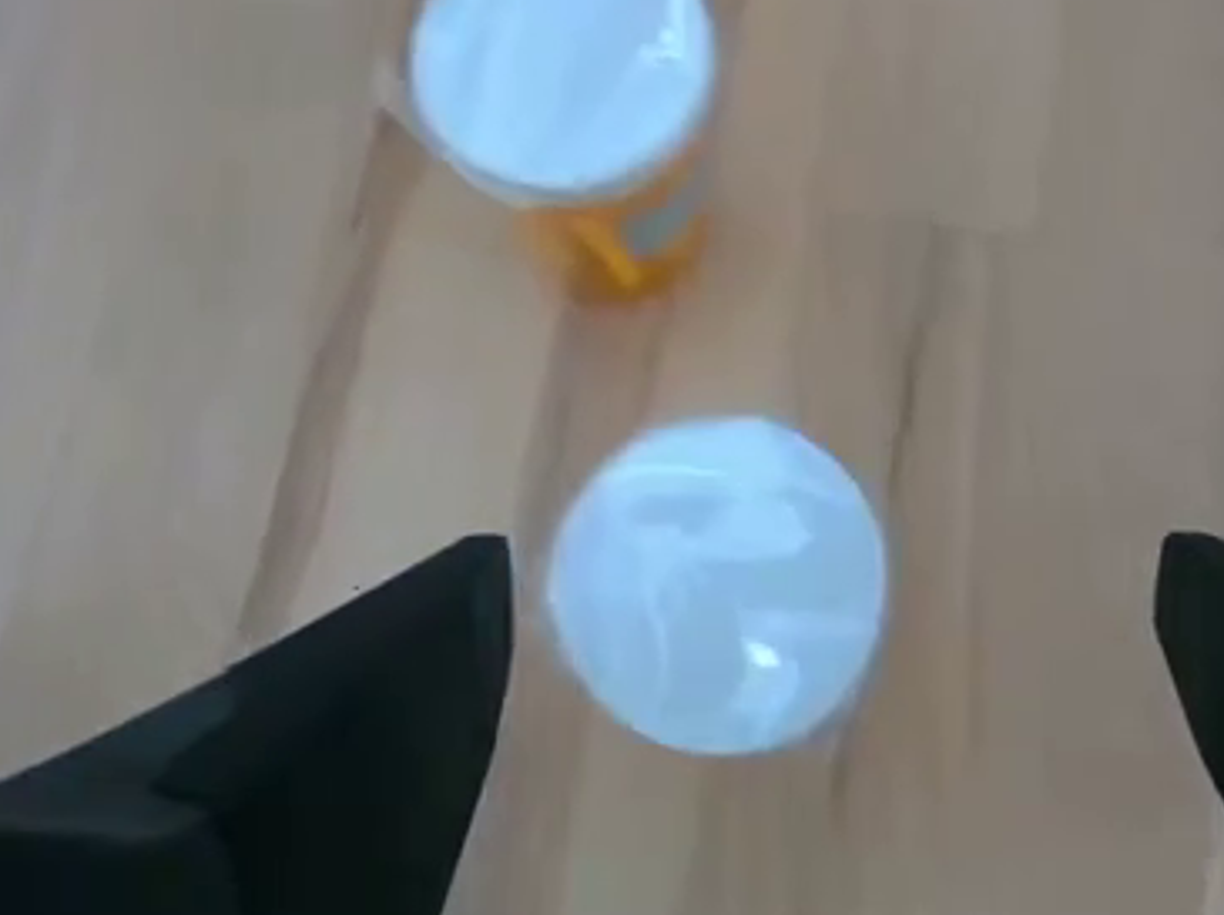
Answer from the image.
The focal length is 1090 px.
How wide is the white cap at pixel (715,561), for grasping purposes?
0.044 m
